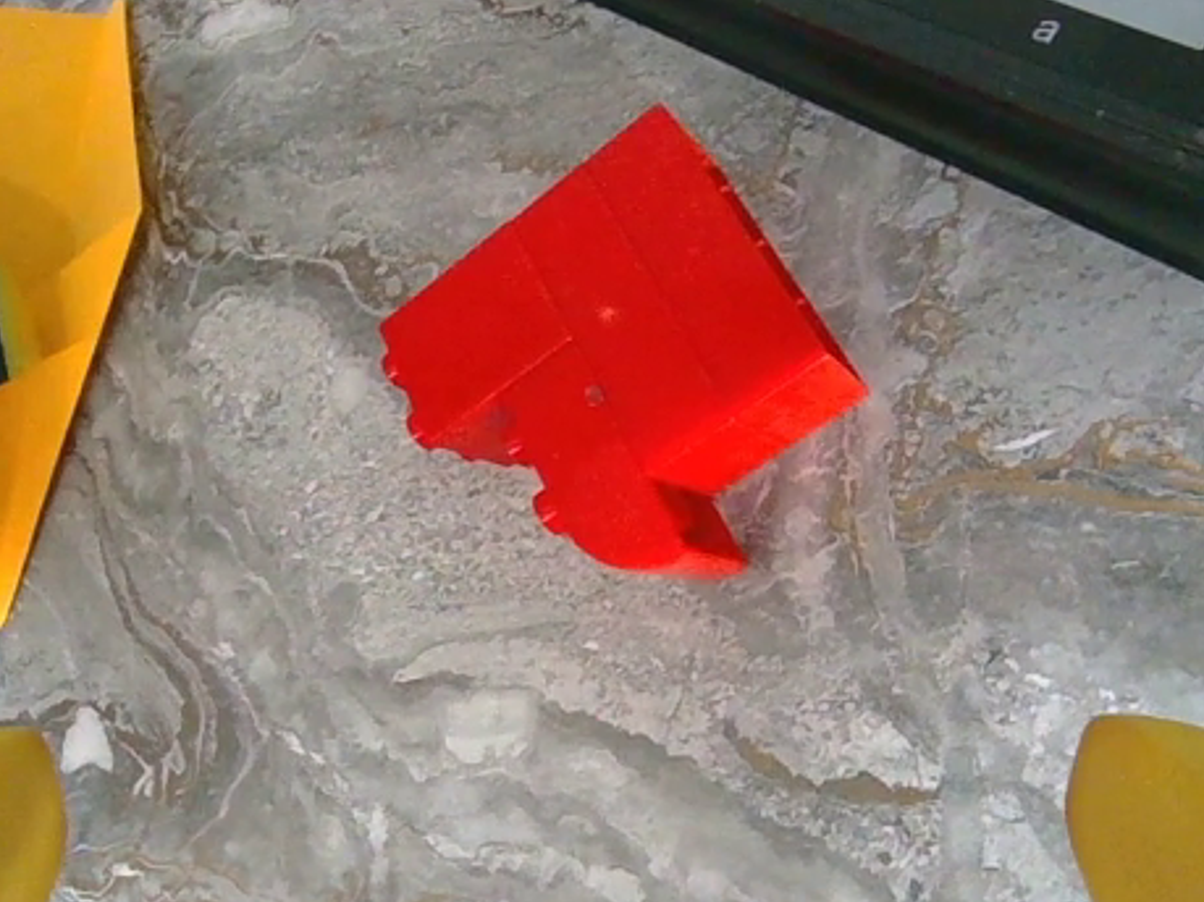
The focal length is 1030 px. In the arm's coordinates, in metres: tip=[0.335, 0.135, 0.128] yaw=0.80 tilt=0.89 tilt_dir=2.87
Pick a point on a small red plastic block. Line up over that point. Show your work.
Small red plastic block: at (625, 344)
Where the gripper would land: (876, 738)
Gap right in the picture ≈ -0.030 m
Gap up in the picture ≈ 0.071 m
Picture right, in the arm's axes = (cos(yaw), sin(yaw)) = (cos(0.80), sin(0.80)) = (0.697, 0.717)
Picture up, in the arm's axes = (-sin(yaw), cos(yaw)) = (-0.717, 0.697)
Move = gap right × picture right + gap up × picture up = -0.030 × (0.697, 0.717) + 0.071 × (-0.717, 0.697) = (-0.072, 0.028) m
New position = tip + move = (0.335, 0.135) + (-0.072, 0.028) = (0.263, 0.163) m
Distance to move = √((-0.072)² + 0.028²) = 0.077 m
Lined up to begin with (within 0.02 m)? 0.077 ≥ 0.02, so no
